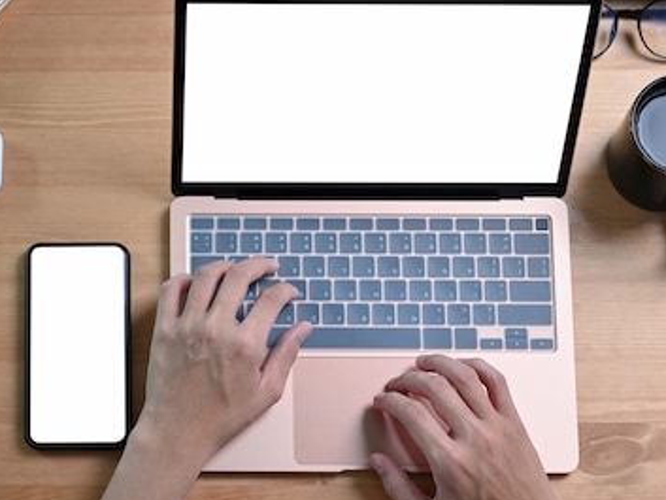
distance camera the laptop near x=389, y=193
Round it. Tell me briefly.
The range from the camera to the laptop near x=389, y=193 is 1.19 meters.
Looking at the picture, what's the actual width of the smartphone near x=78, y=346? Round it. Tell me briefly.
A grasp on the smartphone near x=78, y=346 requires a jaw opening of about 0.08 meters.
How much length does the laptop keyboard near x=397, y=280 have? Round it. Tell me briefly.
The span of the laptop keyboard near x=397, y=280 along its longest direction is 0.27 meters.
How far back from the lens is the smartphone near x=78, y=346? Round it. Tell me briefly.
Looking through the camera, the smartphone near x=78, y=346 is about 1.18 meters away.
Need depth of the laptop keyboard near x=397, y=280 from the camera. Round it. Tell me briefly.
The depth of the laptop keyboard near x=397, y=280 is 1.19 meters.
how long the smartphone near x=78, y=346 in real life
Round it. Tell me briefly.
The length of the smartphone near x=78, y=346 is about 0.15 meters.
